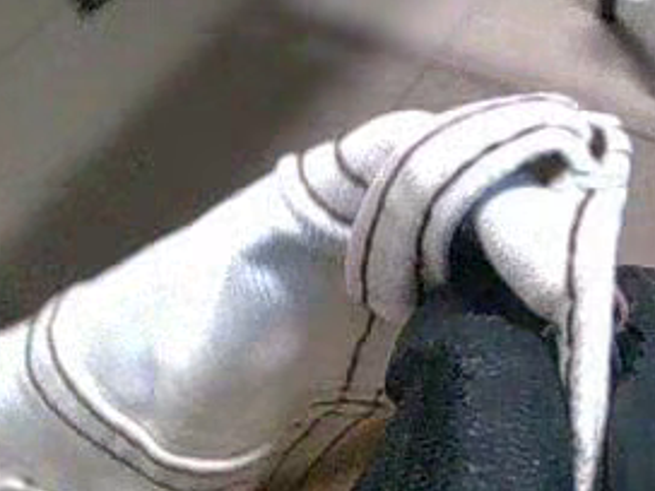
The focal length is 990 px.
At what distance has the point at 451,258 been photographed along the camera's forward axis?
8.3 centimetres

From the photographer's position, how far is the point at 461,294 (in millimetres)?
81

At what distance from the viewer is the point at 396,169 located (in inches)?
3.64

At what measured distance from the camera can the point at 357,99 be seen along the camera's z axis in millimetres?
1163

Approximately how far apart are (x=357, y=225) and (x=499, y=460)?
0.123 ft

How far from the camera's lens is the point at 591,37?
1178 millimetres

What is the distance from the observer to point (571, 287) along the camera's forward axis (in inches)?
2.87

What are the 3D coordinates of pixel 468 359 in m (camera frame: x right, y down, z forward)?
(0.010, 0.008, 0.070)

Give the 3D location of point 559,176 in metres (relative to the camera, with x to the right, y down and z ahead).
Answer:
(0.021, -0.006, 0.085)

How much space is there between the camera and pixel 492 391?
0.067 metres

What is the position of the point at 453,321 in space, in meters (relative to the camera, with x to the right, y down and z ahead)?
(0.010, 0.006, 0.075)

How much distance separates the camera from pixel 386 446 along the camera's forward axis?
7.2cm

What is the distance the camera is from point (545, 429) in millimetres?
65
